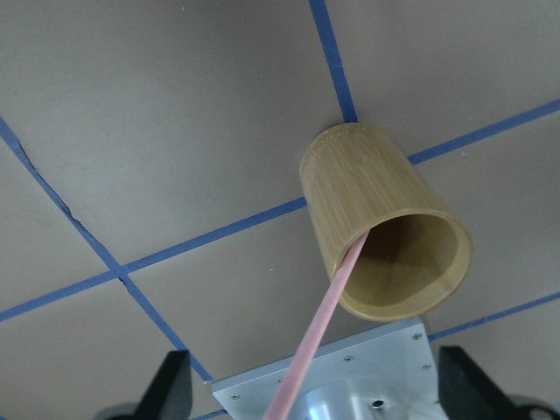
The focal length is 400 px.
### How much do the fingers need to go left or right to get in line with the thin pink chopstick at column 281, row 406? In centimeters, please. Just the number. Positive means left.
+1.2

